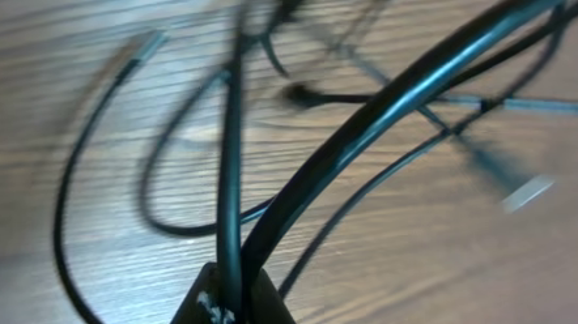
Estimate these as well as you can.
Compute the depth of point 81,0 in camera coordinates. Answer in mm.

234 millimeters

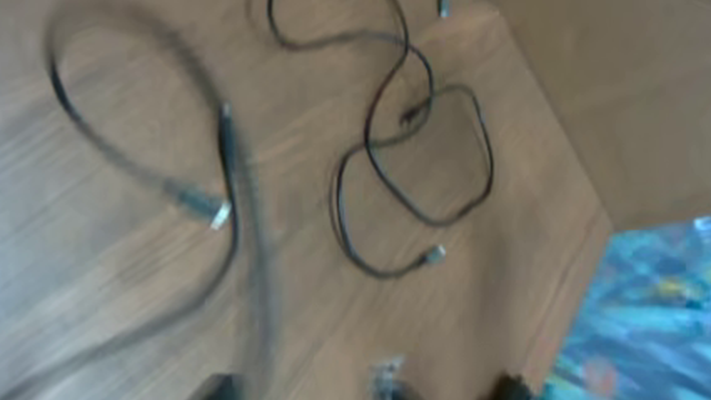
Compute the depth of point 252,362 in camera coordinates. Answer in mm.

414 millimeters

